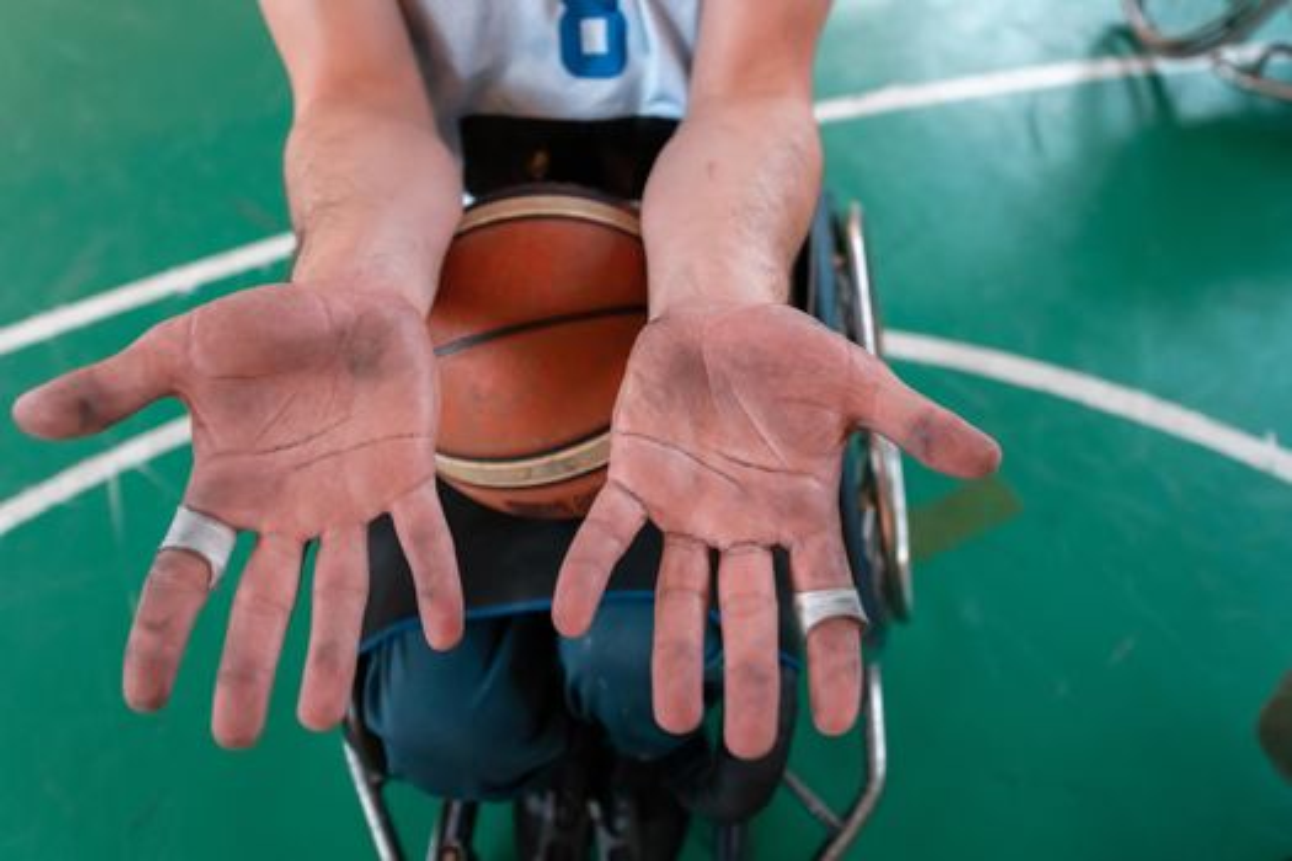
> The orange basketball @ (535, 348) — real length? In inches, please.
10.1 in
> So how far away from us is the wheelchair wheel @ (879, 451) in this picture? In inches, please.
53.0 in
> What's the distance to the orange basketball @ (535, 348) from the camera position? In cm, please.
122.9 cm
